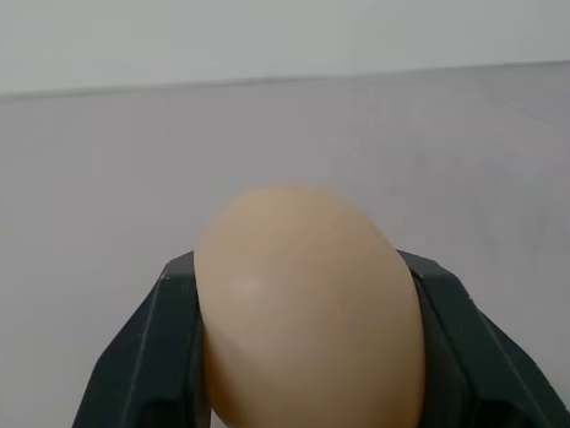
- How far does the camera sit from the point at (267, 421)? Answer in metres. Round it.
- Its depth is about 0.07 metres.
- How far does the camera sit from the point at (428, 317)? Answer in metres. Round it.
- Its depth is about 0.07 metres.
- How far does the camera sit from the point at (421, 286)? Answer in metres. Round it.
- Its depth is about 0.08 metres.
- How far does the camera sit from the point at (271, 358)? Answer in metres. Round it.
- Its depth is about 0.06 metres.
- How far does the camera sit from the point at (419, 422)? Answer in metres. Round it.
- Its depth is about 0.07 metres.
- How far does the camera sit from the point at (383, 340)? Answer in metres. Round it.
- Its depth is about 0.07 metres.
